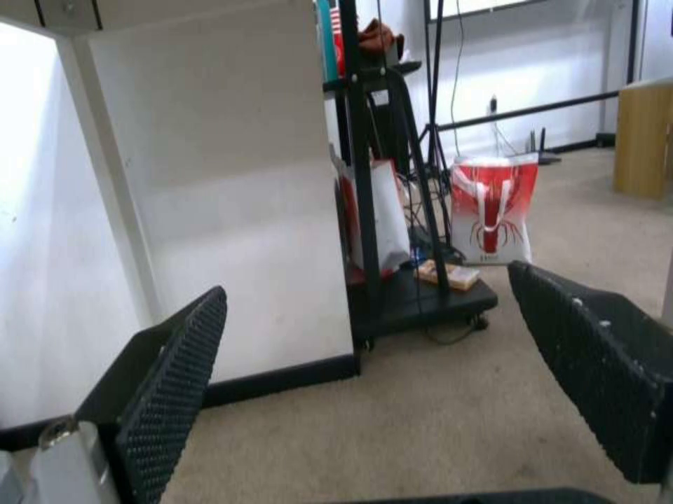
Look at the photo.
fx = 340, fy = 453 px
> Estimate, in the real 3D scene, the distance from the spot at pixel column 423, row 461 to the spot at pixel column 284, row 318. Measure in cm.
40.0cm
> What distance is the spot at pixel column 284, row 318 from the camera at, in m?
0.854m
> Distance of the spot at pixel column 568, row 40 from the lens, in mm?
2769mm
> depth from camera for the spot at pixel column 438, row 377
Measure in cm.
84.1cm
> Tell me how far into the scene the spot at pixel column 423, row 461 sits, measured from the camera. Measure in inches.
25.5in
